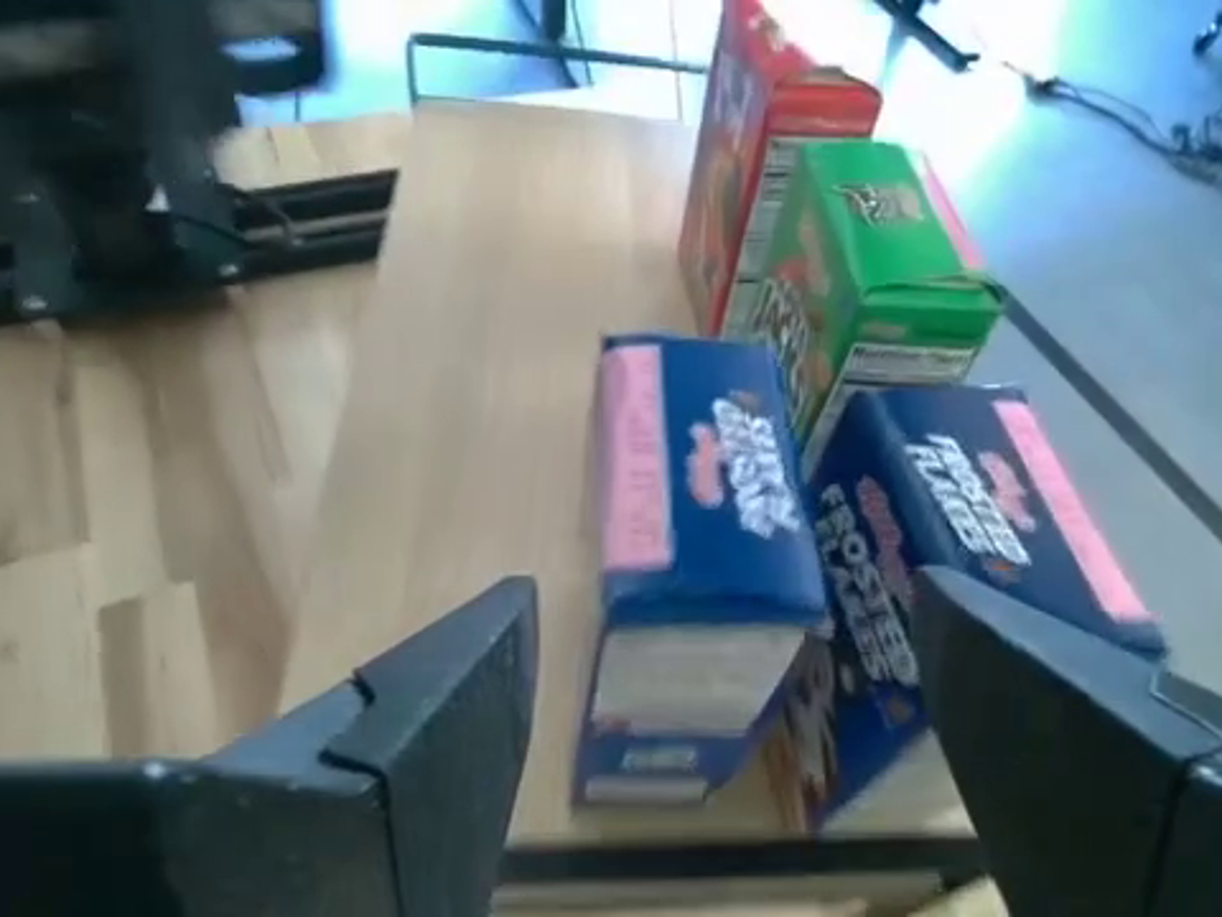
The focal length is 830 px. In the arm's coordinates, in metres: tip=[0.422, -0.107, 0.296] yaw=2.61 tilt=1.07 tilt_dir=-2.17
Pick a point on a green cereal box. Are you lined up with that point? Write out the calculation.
Green cereal box: at (877, 306)
Going straight down, the gripper lands at: (627, 893)
Gap right in the image ≈ 0.049 m
Gap up in the image ≈ 0.109 m
Image right, in the arm's axes = (cos(yaw), sin(yaw)) = (cos(2.61), sin(2.61)) = (-0.862, 0.507)
Image up, in the arm's axes = (-sin(yaw), cos(yaw)) = (-0.507, -0.862)
Move = gap right · image right + gap up · image up = 0.049 · (-0.862, 0.507) + 0.109 · (-0.507, -0.862) = (-0.098, -0.069) m
New position = tip + move = (0.422, -0.107) + (-0.098, -0.069) = (0.324, -0.176) m
Length of the move = √((-0.098)² + (-0.069)²) = 0.120 m
Lined up (within 0.02 m)? 0.120 ≥ 0.02, so no
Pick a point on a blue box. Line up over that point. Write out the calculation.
Blue box: at (711, 569)
Going straight down, the gripper lands at: (627, 893)
Gap right in the image ≈ 0.003 m
Gap up in the image ≈ 0.025 m
Image right, in the arm's axes = (cos(yaw), sin(yaw)) = (cos(2.61), sin(2.61)) = (-0.862, 0.507)
Image up, in the arm's axes = (-sin(yaw), cos(yaw)) = (-0.507, -0.862)
Move = gap right · image right + gap up · image up = 0.003 · (-0.862, 0.507) + 0.025 · (-0.507, -0.862) = (-0.015, -0.020) m
New position = tip + move = (0.422, -0.107) + (-0.015, -0.020) = (0.407, -0.127) m
Length of the move = √((-0.015)² + (-0.020)²) = 0.025 m
Already lined up (within 0.02 m)? 0.025 ≥ 0.02, so no
